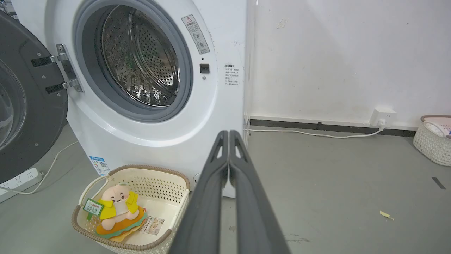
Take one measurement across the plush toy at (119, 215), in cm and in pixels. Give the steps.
Real size ~ 14.5 cm
Endpoints: (113, 186), (123, 234)
Size in pixels = sqrt((123 - 113)**2 + (234 - 186)**2) = 49 px
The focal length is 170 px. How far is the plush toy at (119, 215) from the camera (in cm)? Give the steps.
Distance = focal length * real size / size in pixels = 170 * 14.5 / 49 = 50.3 cm
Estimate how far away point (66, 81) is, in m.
0.486
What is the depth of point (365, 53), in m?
0.747
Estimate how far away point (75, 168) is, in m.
0.815
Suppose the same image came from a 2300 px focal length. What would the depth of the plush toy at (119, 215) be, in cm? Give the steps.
Distance = focal length * real size / size in pixels = 2300 * 14.5 / 49 = 680.6 cm
